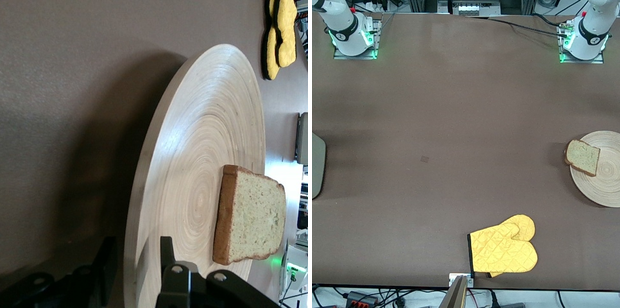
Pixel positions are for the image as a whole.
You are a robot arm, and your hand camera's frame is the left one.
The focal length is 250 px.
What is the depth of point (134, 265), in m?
0.121
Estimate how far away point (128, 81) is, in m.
0.174
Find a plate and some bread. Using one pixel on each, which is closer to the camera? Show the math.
Plate: at (204, 128), depth ~ 24.6 cm
Bread: at (255, 218), depth ~ 32.2 cm
Depths: 24.6 < 32.2
Closer to the camera: plate
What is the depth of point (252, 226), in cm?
31.7
